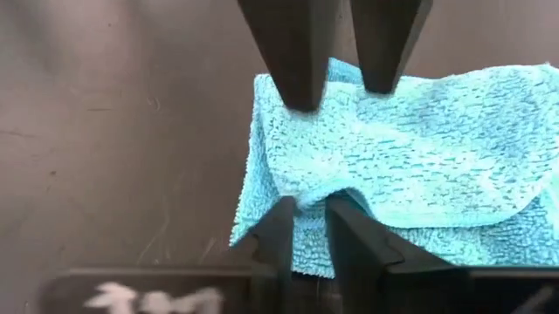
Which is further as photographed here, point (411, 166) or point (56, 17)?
point (56, 17)

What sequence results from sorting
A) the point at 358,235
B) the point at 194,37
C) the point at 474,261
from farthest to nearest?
the point at 194,37 → the point at 474,261 → the point at 358,235

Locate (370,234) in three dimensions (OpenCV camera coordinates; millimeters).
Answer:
(23, 19, 72)

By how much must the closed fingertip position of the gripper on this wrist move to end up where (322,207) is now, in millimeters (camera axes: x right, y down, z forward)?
(7, 2, 9)

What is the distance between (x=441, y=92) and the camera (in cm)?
14.9

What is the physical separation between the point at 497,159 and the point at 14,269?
23.5 centimetres

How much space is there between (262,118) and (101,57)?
0.13 meters

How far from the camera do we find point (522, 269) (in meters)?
0.04

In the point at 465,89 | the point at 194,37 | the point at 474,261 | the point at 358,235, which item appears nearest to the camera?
the point at 358,235

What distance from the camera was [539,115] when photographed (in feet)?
0.42

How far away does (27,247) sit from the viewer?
0.453 feet

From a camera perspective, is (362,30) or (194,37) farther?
(194,37)

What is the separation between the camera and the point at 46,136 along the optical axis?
0.16m

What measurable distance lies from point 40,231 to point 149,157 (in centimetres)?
6.3

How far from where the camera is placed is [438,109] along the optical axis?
0.14m

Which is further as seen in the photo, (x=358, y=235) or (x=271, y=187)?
(x=271, y=187)

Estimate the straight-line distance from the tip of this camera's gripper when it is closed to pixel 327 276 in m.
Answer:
0.04

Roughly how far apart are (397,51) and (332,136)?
4.9 centimetres

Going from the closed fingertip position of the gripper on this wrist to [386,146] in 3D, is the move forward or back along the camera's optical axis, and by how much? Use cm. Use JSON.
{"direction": "forward", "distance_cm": 3.1}

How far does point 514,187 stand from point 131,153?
0.19 meters

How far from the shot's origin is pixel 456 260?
12.4 cm

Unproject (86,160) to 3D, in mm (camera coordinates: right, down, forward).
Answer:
(-109, 1, 157)

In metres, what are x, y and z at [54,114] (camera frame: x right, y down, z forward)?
(-0.138, -0.027, 0.170)

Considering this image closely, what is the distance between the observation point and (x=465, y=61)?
0.598ft

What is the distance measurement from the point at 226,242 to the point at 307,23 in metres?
0.10

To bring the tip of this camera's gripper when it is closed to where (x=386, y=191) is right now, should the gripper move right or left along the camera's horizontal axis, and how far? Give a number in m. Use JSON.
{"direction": "right", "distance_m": 0.039}

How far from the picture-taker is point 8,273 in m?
0.13
